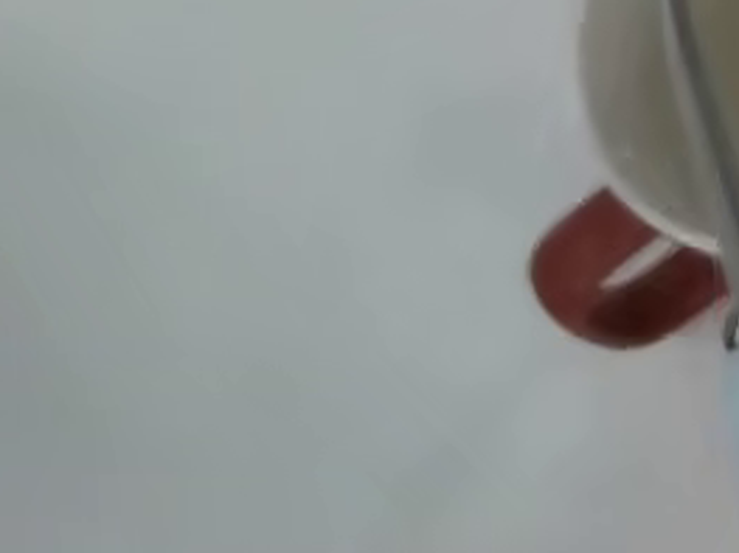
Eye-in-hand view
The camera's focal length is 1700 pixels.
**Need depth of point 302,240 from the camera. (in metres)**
That's 0.465m.

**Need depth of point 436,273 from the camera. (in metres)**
That's 0.438m.

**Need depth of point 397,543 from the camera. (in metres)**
That's 0.443m.

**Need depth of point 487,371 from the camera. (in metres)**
That's 0.428m.

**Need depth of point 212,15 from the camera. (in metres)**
That's 0.489m.

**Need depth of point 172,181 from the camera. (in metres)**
That's 0.496m.

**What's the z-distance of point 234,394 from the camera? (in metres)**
0.479m, roughly.

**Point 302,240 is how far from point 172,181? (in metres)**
approx 0.053m

